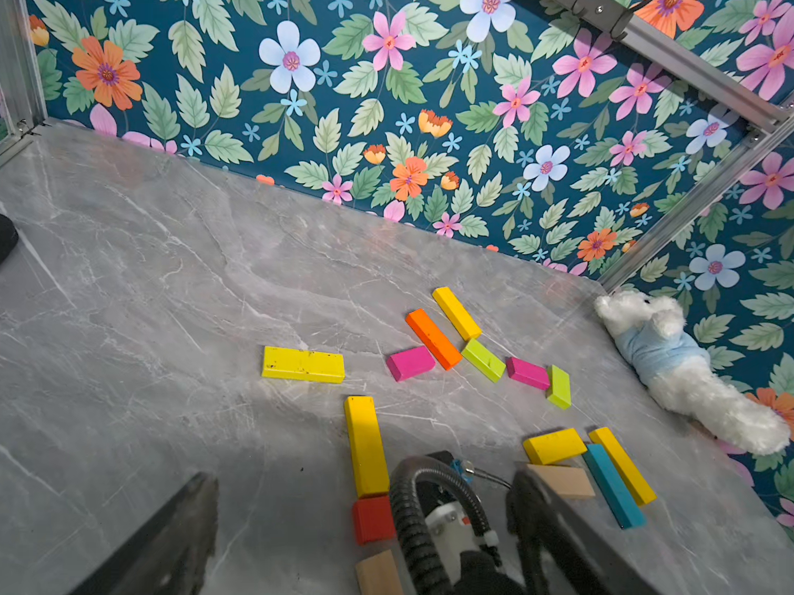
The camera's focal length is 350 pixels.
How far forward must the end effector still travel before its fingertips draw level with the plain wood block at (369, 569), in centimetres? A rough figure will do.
9 centimeters ahead.
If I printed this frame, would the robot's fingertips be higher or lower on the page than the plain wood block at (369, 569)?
The robot's fingertips are higher in the frame.
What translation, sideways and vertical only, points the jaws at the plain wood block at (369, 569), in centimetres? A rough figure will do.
0 centimeters left and 23 centimeters down should do it.
